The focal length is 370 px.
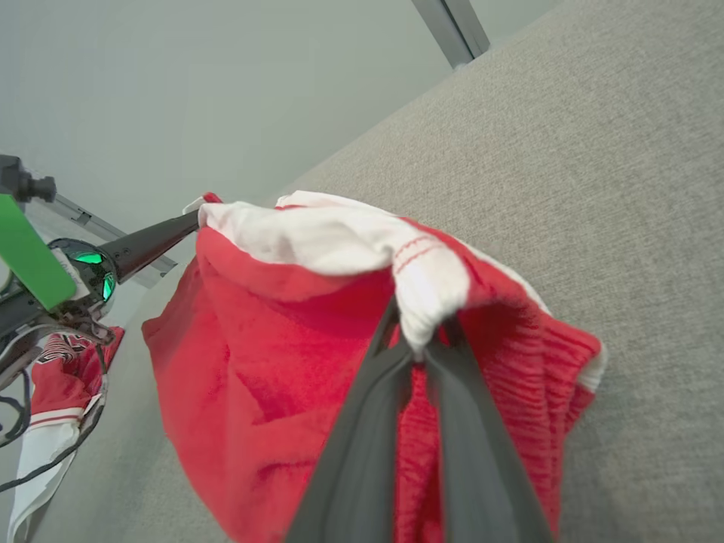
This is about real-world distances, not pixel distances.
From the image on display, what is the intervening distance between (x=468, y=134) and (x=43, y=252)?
0.262m

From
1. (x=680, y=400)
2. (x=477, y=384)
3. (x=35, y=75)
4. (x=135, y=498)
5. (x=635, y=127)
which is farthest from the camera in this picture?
(x=35, y=75)

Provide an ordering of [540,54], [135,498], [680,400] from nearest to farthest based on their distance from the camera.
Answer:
1. [680,400]
2. [540,54]
3. [135,498]

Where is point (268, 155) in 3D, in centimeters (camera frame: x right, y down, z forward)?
(-19.7, -24.6, 82.0)

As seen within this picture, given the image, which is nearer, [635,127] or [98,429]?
[635,127]

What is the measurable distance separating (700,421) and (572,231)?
7.7 centimetres

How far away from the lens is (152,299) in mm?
557

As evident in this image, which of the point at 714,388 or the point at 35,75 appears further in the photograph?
the point at 35,75

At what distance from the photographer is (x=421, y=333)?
0.267 feet

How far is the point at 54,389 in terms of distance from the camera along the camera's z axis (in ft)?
1.500

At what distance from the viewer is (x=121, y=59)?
704 mm

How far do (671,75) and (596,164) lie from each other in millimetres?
55

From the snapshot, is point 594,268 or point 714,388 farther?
point 594,268

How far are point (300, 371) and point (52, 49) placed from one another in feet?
2.858

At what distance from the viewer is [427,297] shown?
81 mm

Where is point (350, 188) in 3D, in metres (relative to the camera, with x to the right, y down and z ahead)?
(-0.008, -0.066, 0.298)

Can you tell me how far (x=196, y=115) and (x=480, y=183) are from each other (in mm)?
744

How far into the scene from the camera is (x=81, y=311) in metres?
0.256

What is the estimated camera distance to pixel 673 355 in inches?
3.84

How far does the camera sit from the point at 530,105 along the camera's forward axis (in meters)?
0.201

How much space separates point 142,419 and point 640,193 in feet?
1.245

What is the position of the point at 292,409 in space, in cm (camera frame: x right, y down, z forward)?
(-3.0, 6.1, 16.9)

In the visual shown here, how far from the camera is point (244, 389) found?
18.7 cm
